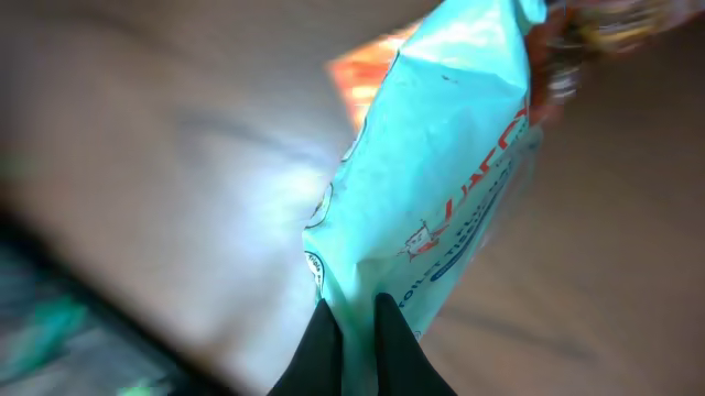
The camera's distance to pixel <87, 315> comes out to 28.6 cm.
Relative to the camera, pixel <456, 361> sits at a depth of 23.4 cm.
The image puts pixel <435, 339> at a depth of 23.3 cm.
